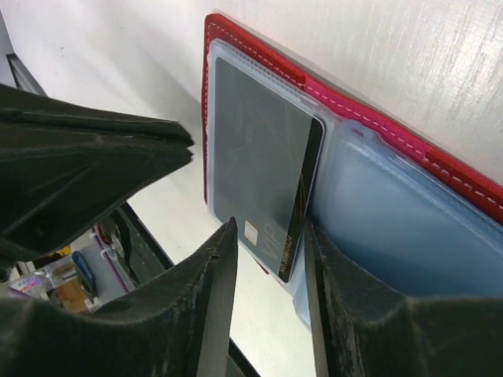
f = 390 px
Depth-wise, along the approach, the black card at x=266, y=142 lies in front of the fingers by 2.2 cm.
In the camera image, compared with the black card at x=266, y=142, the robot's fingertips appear lower.
